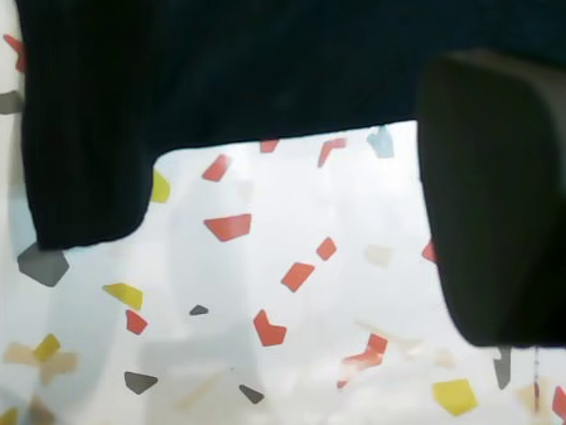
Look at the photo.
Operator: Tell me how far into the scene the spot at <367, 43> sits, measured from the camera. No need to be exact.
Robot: Roughly 209 mm.
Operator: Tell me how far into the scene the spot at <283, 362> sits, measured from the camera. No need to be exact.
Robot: Roughly 224 mm.
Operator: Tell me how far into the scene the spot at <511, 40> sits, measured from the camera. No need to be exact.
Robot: Roughly 221 mm.
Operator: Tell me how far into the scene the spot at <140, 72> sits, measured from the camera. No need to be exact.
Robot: Roughly 190 mm.
